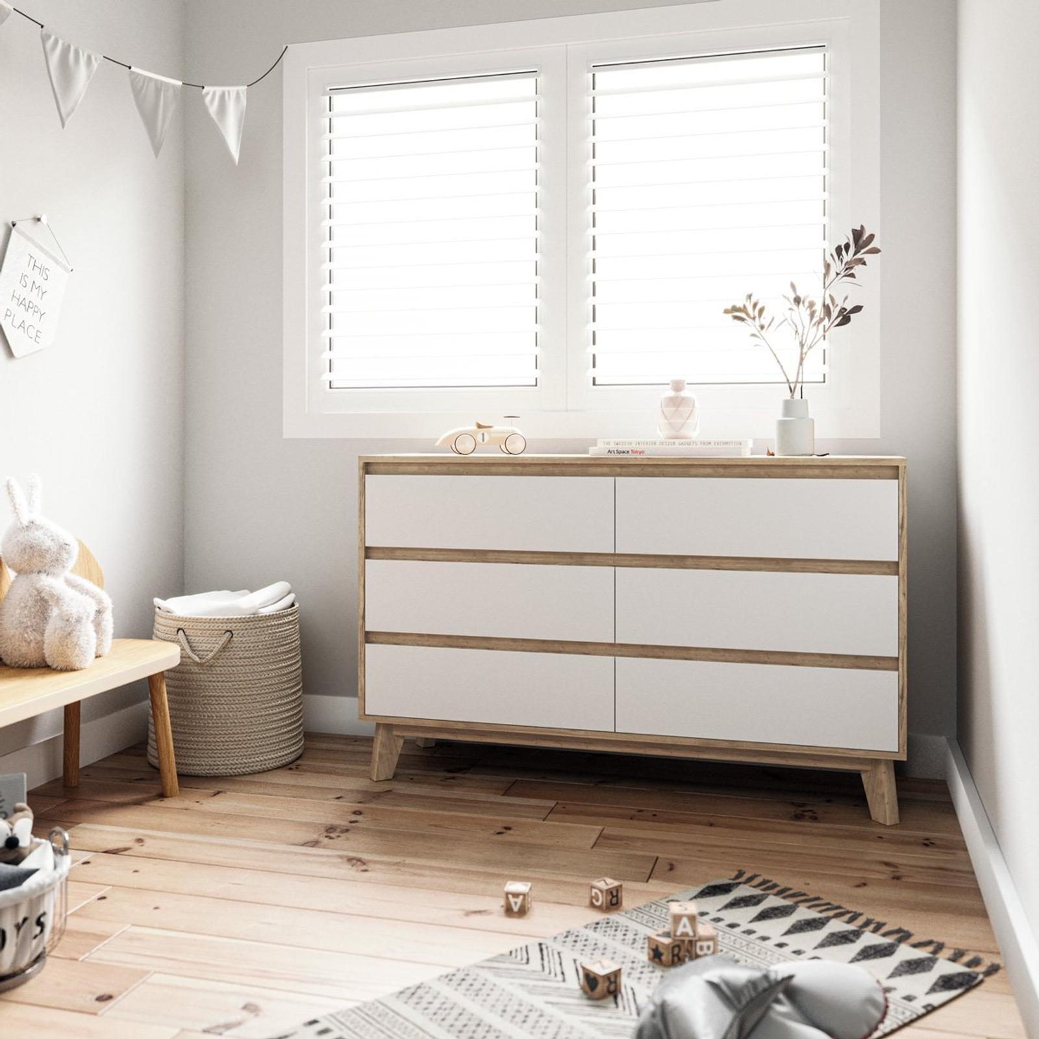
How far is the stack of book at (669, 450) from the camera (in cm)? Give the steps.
Edges: (589, 448), (751, 448)
Physical size: about 39.1 cm
Size in the image = 751 - 589 = 162 px
Focal length: about 1030 px
Distance = focal length * physical size / size in the image = 1030 * 39.1 / 162 = 248.6 cm
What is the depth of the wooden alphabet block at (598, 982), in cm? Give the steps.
Edges: (579, 980), (621, 980)
Physical size: about 6.3 cm
Size in the image = 621 - 579 = 42 px
Distance = focal length * physical size / size in the image = 1030 * 6.3 / 42 = 154.5 cm
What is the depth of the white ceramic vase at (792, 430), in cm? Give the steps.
Edges: (795, 398), (794, 456)
Physical size: about 14.0 cm
Size in the image = sqrt((795 - 794)^2 + (456 - 398)^2) = 58 px
Distance = focal length * physical size / size in the image = 1030 * 14.0 / 58 = 248.6 cm
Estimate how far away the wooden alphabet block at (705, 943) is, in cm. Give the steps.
Edges: (700, 922), (700, 958)
Physical size: about 5.8 cm
Size in the image = 958 - 922 = 36 px
Distance = focal length * physical size / size in the image = 1030 * 5.8 / 36 = 165.9 cm
